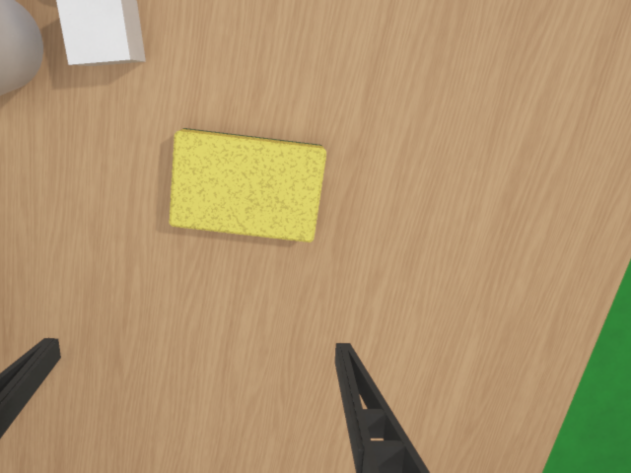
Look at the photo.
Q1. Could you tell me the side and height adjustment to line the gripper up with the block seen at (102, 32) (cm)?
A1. 8.8cm to the left and 9.3cm up

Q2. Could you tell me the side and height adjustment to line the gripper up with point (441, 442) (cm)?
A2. 16.8cm to the right and 24.6cm down

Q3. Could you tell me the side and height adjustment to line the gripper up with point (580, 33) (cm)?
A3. 23.0cm to the right and 9.4cm up

